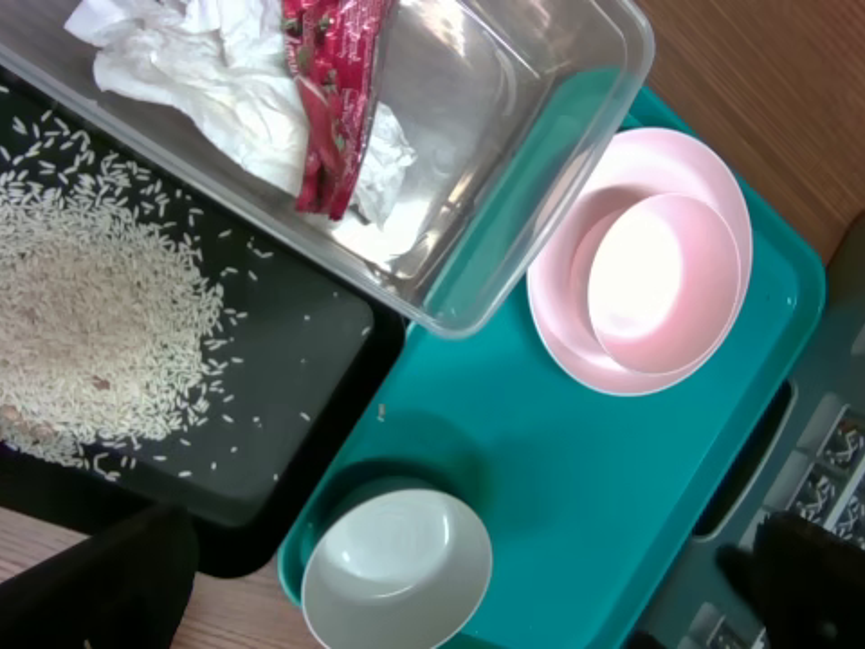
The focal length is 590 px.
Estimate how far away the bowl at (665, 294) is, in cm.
43.3
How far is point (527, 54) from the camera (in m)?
0.362
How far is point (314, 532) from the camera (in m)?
0.372
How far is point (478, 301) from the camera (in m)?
0.292
